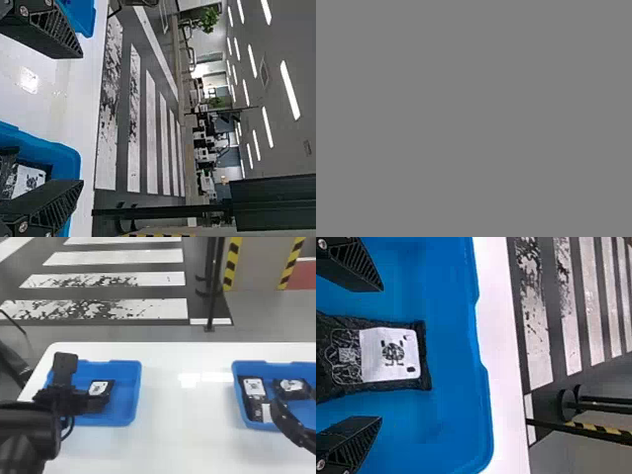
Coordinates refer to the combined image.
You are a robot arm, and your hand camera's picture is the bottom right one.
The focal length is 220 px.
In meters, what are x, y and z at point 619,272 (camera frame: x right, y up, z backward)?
(2.646, 1.514, -4.082)

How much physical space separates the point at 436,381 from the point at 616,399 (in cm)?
225.7

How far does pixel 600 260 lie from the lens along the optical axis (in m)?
3.35

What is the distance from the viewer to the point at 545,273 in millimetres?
2133

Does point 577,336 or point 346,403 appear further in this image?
point 577,336

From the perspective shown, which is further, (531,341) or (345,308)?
(531,341)

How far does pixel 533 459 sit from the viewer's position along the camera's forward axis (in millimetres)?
1816

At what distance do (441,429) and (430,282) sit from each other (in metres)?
0.20

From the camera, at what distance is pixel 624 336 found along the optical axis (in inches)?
162.14

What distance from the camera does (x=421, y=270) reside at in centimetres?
29.8

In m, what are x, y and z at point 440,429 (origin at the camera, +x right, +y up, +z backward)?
(-0.045, -0.099, -0.292)

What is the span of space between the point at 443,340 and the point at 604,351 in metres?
3.54

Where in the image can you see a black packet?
[334, 352]

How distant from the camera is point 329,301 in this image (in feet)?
0.76

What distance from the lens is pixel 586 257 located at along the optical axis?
2.92 m

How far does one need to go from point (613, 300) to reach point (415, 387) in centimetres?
429.7

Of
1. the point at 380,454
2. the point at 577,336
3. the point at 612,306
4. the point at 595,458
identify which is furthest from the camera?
the point at 612,306

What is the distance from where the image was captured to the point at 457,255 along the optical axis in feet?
0.87
